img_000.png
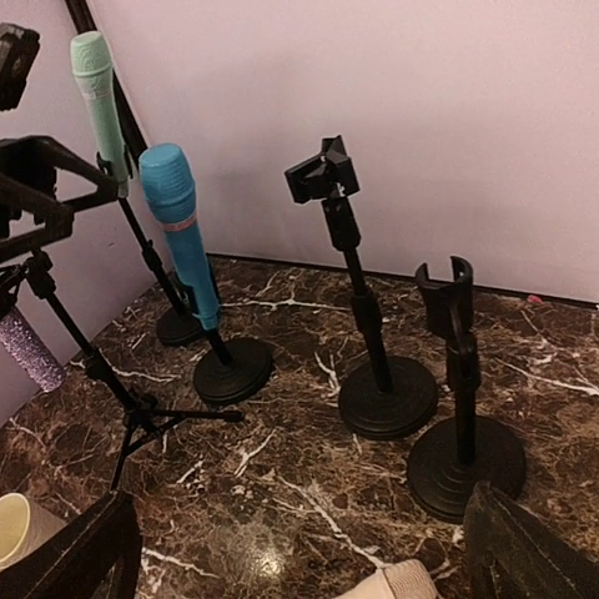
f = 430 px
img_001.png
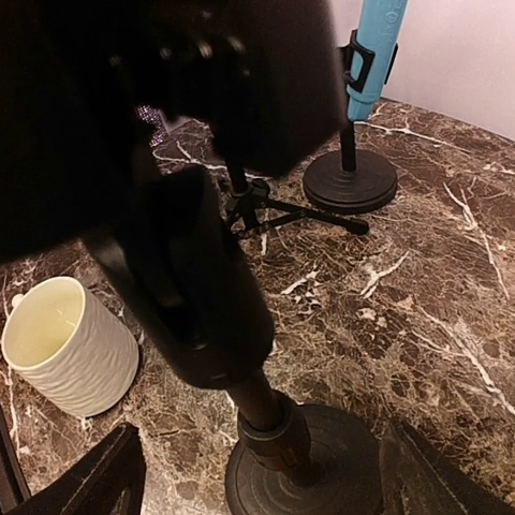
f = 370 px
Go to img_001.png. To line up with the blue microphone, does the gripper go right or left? Right.
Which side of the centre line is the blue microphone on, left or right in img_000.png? Left.
